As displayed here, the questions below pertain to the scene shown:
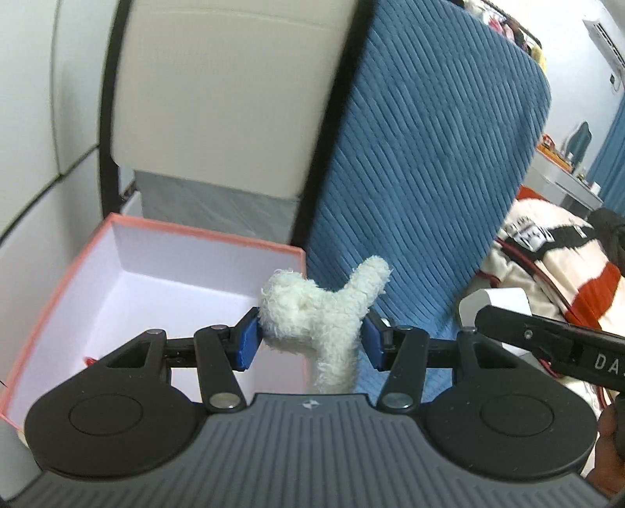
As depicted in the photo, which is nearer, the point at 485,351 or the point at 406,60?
the point at 485,351

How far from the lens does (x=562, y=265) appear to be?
46.5 centimetres

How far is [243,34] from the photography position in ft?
0.92

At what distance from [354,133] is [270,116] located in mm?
110

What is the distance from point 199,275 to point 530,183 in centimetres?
238.8

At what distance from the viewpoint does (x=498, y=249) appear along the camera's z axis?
52.4 cm

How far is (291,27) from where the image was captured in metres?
0.28

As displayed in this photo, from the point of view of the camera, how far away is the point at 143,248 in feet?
1.38

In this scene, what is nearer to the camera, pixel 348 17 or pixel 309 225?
pixel 348 17

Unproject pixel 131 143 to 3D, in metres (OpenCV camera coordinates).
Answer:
(-0.252, -0.145, 0.349)

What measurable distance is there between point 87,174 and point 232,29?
473 millimetres

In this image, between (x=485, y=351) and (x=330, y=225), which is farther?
(x=330, y=225)

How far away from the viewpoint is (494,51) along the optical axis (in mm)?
313

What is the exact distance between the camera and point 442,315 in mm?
563

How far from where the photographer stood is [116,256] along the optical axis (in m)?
0.42

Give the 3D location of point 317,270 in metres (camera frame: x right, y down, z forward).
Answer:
(0.012, 0.039, 0.475)

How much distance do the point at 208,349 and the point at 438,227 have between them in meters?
0.46

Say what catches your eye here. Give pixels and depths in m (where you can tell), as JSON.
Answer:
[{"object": "blue ribbed cushion", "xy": [422, 156], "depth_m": 0.399}, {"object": "white fuzzy plush toy", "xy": [324, 313], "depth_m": 0.134}, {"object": "open pink box", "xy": [117, 242], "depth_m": 0.408}, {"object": "charger", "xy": [494, 303]}]
